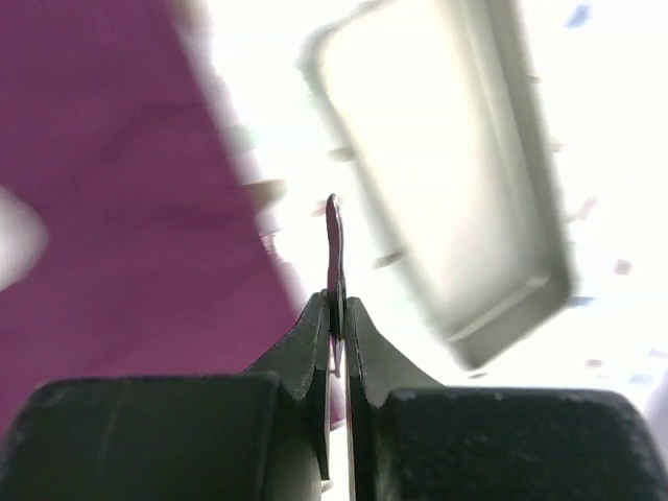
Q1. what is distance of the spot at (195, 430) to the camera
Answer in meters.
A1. 0.031 meters

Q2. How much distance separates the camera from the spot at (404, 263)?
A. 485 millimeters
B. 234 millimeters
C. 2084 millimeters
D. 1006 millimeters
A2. B

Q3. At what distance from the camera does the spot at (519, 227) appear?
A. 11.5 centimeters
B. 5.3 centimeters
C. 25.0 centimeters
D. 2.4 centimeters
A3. C

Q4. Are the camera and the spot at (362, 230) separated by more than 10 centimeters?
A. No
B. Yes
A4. B

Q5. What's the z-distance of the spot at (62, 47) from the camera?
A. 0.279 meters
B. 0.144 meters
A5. B

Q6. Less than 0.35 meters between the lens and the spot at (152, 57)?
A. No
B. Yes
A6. B

